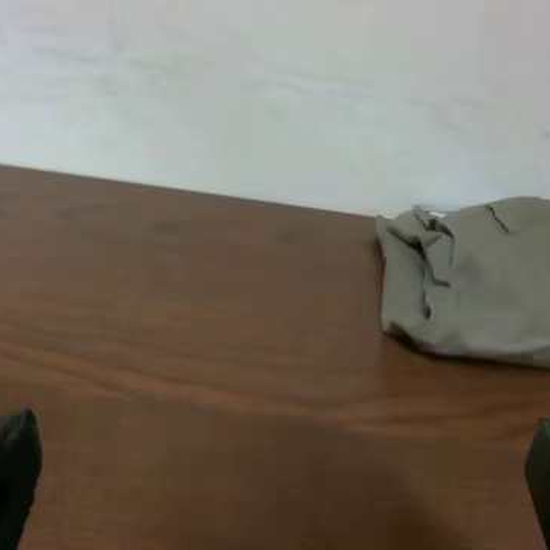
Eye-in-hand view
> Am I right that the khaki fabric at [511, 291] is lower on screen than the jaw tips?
no
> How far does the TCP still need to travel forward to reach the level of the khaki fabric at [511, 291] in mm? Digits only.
312
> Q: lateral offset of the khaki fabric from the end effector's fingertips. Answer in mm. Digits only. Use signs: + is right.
194
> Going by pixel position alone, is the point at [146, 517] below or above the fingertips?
below
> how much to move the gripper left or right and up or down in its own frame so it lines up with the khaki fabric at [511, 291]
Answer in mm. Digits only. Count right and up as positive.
(194, -121)
